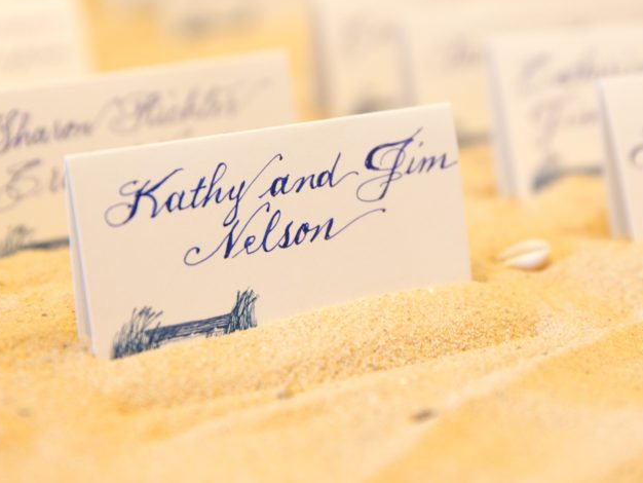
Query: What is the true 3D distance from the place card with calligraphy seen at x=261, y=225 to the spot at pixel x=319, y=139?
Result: 2.3cm
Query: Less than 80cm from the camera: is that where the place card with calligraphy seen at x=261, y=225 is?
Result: Yep
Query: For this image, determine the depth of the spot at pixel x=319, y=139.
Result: 32.9cm
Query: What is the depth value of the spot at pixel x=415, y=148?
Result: 33.9cm
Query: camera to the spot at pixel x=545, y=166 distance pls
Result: 42.0cm
